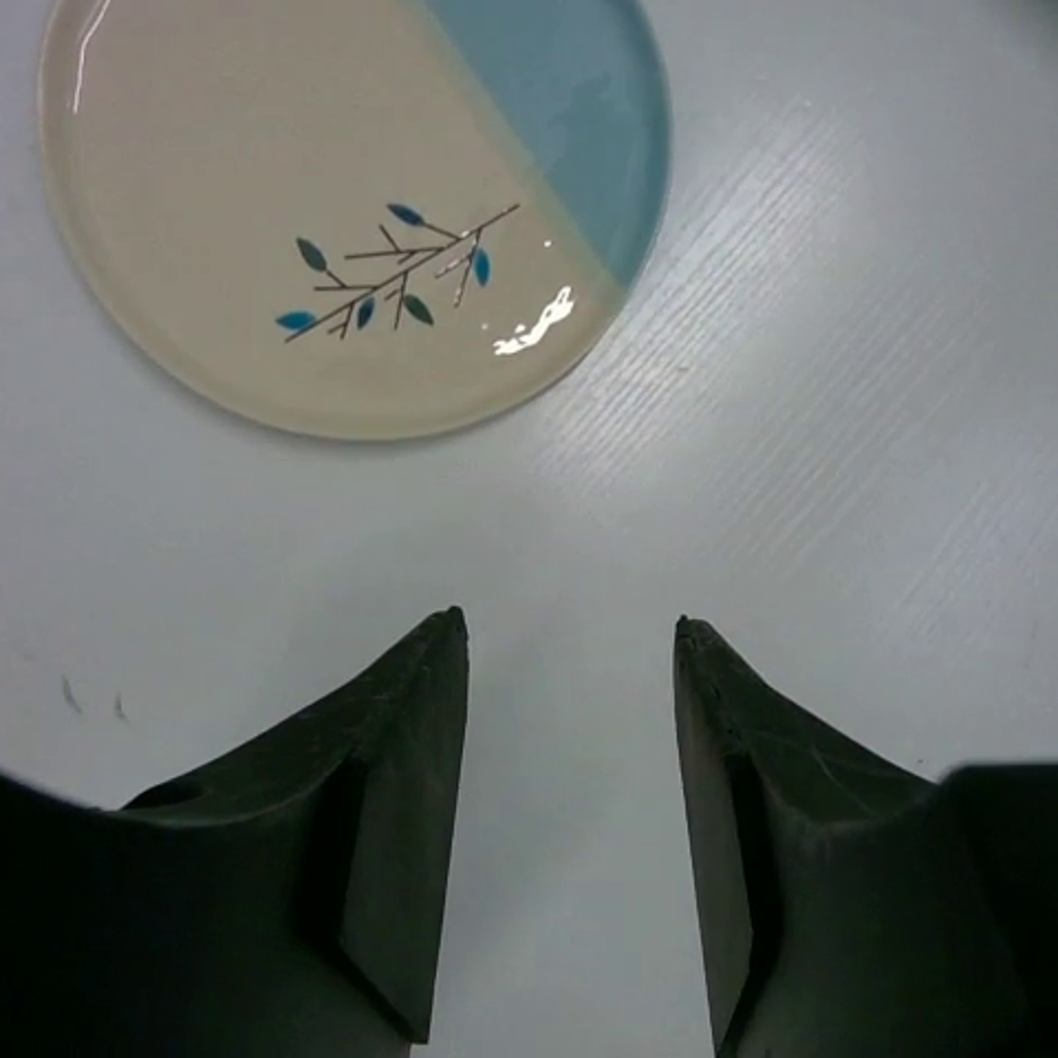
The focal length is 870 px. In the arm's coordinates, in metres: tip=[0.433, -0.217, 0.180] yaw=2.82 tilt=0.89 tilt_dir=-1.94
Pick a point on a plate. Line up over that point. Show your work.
Plate: at (369, 219)
Where the gripper would land: (566, 591)
Gap right in the picture ≈ -0.067 m
Gap up in the picture ≈ 0.128 m
Picture right, in the arm's axes = (cos(yaw), sin(yaw)) = (cos(2.82), sin(2.82)) = (-0.949, 0.316)
Picture up, in the arm's axes = (-sin(yaw), cos(yaw)) = (-0.316, -0.949)
Move = gap right · picture right + gap up · picture up = -0.067 · (-0.949, 0.316) + 0.128 · (-0.316, -0.949) = (0.023, -0.143) m
New position = tip + move = (0.433, -0.217) + (0.023, -0.143) = (0.456, -0.360) m
Length of the move = √(0.023² + (-0.143)²) = 0.145 m
Lined up before the move (within 0.02 m)? 0.145 ≥ 0.02, so no
